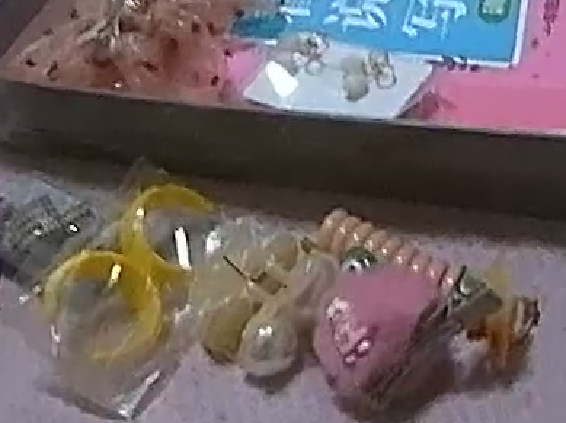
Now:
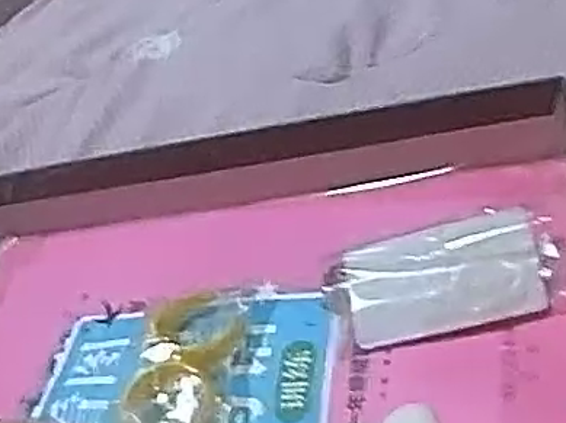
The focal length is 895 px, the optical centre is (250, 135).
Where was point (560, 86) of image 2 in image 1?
out of view
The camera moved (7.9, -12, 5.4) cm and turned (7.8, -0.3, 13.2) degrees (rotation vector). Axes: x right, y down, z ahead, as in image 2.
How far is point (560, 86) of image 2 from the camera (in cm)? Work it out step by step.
In image 1: out of view, so can't triangulate
Depth ≈ 34.2 cm
